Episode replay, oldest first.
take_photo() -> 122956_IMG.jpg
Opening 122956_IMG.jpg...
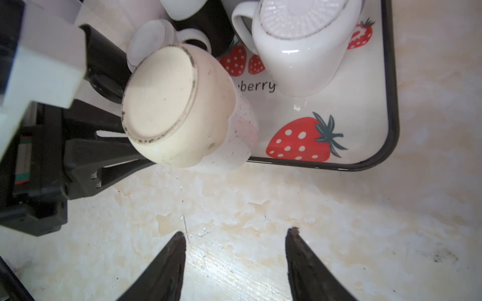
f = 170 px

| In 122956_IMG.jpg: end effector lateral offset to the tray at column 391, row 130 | 15 centimetres to the right |
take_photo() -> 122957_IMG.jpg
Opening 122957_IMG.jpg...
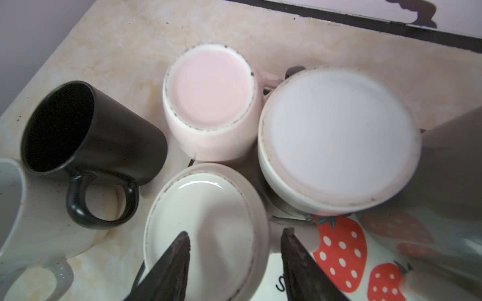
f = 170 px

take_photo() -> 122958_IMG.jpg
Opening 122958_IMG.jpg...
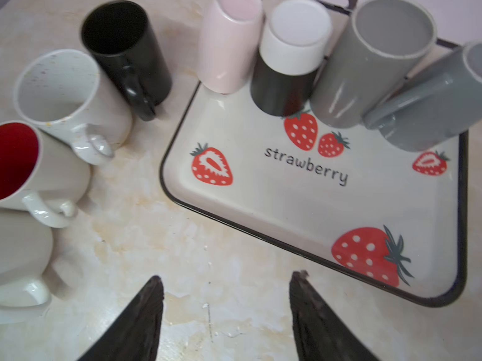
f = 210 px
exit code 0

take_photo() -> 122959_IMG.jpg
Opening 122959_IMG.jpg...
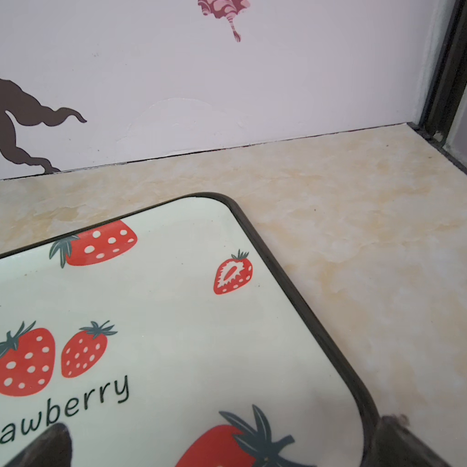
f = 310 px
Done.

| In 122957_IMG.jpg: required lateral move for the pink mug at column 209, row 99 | Left |
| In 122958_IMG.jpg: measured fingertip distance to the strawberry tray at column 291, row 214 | 18 centimetres |
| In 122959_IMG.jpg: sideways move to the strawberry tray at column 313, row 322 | 6 centimetres to the right |
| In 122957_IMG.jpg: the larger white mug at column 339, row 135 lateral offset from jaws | 5 centimetres to the right |
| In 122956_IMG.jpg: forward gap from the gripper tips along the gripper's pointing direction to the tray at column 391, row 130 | 9 centimetres |
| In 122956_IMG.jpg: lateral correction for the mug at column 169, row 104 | Left |
